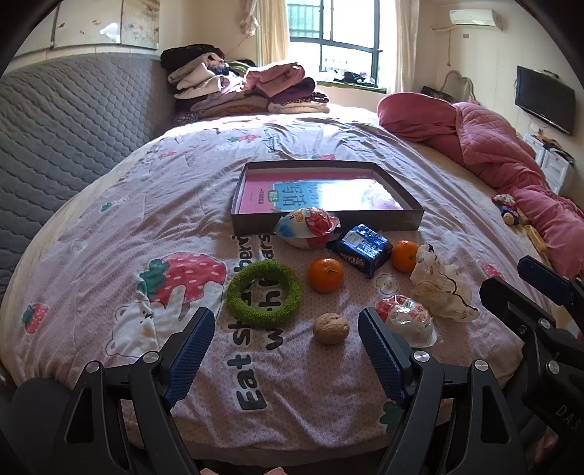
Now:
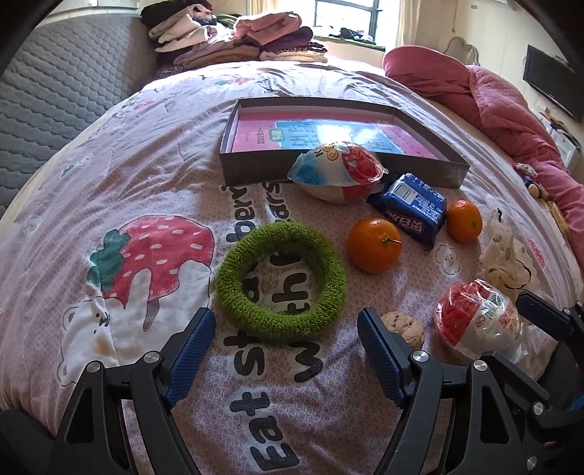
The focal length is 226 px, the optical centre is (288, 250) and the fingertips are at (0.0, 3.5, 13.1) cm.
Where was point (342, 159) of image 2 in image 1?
[305, 221]
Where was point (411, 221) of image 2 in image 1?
[355, 259]
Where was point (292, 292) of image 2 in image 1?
[271, 301]
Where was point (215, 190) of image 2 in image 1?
[227, 238]
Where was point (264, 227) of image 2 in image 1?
[255, 263]
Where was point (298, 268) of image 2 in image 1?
[275, 288]
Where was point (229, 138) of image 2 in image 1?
[237, 199]
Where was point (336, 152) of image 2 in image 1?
[302, 216]
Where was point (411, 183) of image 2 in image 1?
[361, 232]
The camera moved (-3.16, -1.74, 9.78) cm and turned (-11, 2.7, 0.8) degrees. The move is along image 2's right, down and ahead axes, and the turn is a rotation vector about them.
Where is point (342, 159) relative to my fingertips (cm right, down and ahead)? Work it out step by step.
Match in image 1: (305, 221)
Lens distortion: too large to triangulate
Depth by eye ≈ 14.8 cm
Right of the camera ≈ 3.9 cm
Down from the camera ≈ -6.4 cm
Offset = (right, down, depth) - fingertips = (3.9, -6.4, 14.8) - (0.0, 3.5, 13.1) = (3.9, -9.9, 1.7) cm
Between the fingers? no
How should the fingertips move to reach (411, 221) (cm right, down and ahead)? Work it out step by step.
Match in image 1: (355, 259)
Lens distortion: too large to triangulate
Depth by eye ≈ 16.1 cm
Right of the camera ≈ 9.9 cm
Down from the camera ≈ -2.3 cm
Offset = (right, down, depth) - fingertips = (9.9, -2.3, 16.1) - (0.0, 3.5, 13.1) = (9.9, -5.8, 3.0) cm
Between the fingers? no
